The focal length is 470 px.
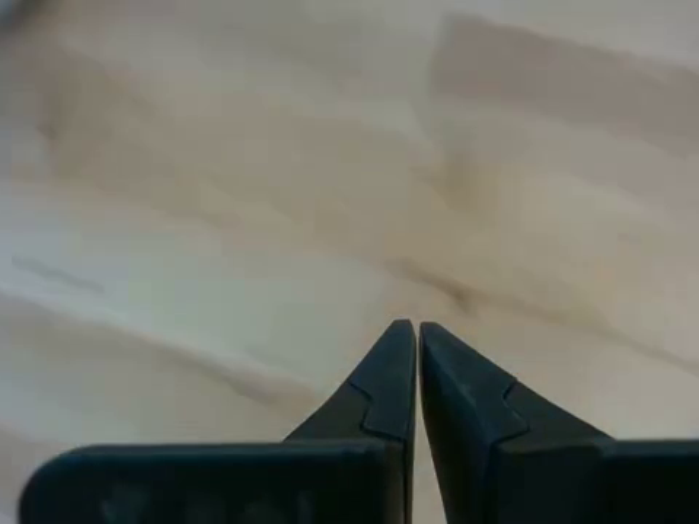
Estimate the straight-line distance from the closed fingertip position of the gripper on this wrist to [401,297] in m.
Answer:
0.046

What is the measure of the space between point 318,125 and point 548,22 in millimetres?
82

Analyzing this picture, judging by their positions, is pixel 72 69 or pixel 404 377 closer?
pixel 404 377

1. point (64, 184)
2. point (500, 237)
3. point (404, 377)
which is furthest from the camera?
point (64, 184)

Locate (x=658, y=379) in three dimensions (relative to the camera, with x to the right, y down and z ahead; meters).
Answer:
(0.098, 0.037, 0.142)

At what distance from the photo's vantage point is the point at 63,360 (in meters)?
0.169

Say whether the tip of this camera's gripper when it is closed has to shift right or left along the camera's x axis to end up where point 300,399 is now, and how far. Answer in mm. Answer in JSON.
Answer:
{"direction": "left", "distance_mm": 34}

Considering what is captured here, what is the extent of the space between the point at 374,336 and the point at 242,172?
7.0 cm

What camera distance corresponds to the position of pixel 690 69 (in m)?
0.142

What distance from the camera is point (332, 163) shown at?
15.7 centimetres

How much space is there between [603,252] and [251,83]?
128 mm

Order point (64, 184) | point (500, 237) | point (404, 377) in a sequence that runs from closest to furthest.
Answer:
1. point (404, 377)
2. point (500, 237)
3. point (64, 184)

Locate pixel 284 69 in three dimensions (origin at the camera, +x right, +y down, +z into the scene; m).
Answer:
(-0.021, -0.065, 0.160)

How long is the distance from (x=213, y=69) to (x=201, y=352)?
0.096 metres

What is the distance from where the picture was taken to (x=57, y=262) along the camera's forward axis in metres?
0.170

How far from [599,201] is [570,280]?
27 millimetres

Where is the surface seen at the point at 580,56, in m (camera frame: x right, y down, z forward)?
(0.075, -0.067, 0.147)

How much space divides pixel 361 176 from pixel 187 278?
0.068 metres

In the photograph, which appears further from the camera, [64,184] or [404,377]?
[64,184]

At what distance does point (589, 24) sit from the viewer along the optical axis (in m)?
0.147

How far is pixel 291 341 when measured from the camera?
0.519 ft

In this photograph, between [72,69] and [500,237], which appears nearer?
[500,237]

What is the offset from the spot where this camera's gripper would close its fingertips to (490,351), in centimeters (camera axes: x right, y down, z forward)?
(2.7, 1.1, 4.1)

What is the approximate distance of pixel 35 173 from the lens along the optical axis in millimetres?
171

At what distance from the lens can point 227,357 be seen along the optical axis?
161mm

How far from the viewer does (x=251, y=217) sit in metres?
0.161

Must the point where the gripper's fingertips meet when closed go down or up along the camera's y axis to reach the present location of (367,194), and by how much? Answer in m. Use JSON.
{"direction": "up", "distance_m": 0.040}
